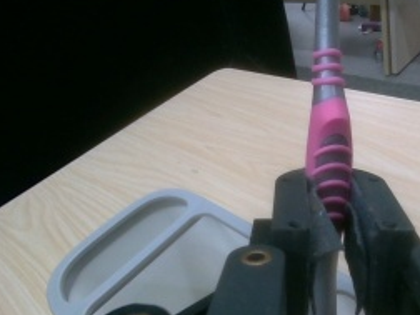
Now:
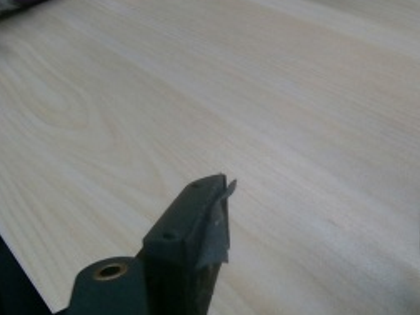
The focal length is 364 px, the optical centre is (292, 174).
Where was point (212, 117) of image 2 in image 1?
out of view
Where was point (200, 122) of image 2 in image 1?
out of view
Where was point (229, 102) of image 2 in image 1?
out of view
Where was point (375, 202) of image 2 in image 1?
out of view
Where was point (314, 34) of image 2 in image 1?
out of view
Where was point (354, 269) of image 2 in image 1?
out of view
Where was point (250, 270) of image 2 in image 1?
out of view
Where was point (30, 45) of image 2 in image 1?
out of view
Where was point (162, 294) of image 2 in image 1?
on the gripper
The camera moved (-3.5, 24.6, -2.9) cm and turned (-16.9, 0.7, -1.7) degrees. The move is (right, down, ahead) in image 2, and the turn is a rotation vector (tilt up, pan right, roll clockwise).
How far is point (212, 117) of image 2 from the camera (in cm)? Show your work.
Match in image 1: out of view, so can't triangulate
Depth by eye ≈ 18.6 cm
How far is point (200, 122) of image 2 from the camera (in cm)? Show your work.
Match in image 1: out of view, so can't triangulate
Depth by eye ≈ 18.5 cm
